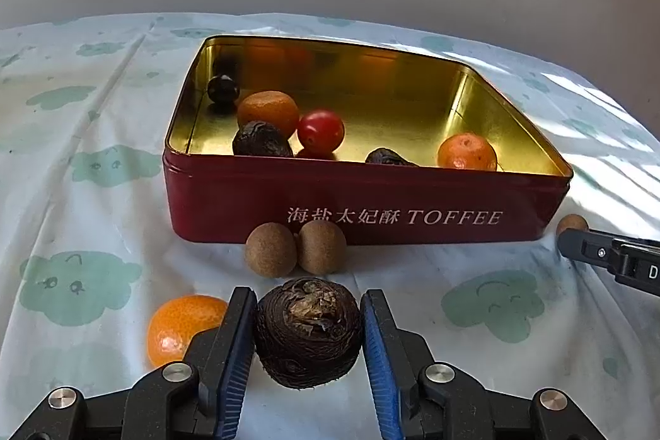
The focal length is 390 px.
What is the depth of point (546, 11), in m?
0.660
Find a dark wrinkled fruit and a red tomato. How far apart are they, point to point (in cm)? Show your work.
Dark wrinkled fruit: at (309, 327), depth ~ 10.4 cm
Red tomato: at (320, 128), depth ~ 24.5 cm
Offset across the image ~ 8.1 cm
Depth offset = 24.5 - 10.4 = 14.1 cm
Distance = sqrt(offset across the image**2 + depth offset**2) = sqrt(8.1**2 + 14.1**2) = 16.3 cm
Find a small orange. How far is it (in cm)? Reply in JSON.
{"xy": [467, 150], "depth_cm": 23.3}
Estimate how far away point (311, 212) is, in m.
0.182
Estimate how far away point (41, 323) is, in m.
0.137
